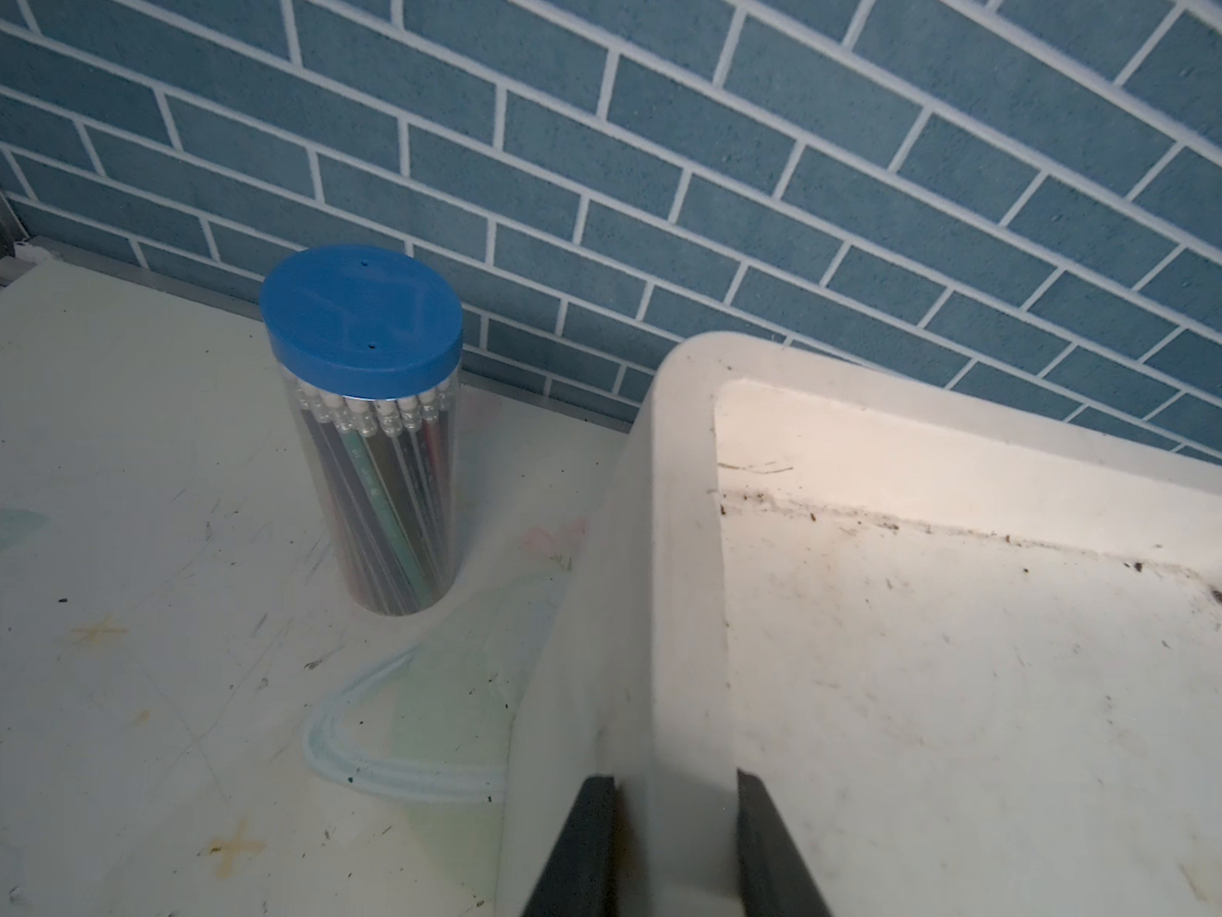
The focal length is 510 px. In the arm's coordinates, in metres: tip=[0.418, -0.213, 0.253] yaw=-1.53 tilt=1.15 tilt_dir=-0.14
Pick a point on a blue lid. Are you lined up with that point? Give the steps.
Blue lid: at (362, 331)
Going straight down, the gripper lands at: (672, 782)
Gap right in the image: about -0.101 m
Gap up in the image: about 0.140 m
Image right, in the arm's axes = (cos(yaw), sin(yaw)) = (cos(-1.53), sin(-1.53)) = (0.041, -0.999)
Image up, in the arm's axes = (-sin(yaw), cos(yaw)) = (0.999, 0.041)
Move = gap right * image right + gap up * image up = -0.101 * (0.041, -0.999) + 0.140 * (0.999, 0.041) = (0.136, 0.107) m
Goal = tip + move = (0.418, -0.213) + (0.136, 0.107) = (0.554, -0.106) m
Distance to move = sqrt(0.136^2 + 0.107^2) = 0.173 m
Lined up (within 0.02 m)? 0.173 >= 0.02, so no
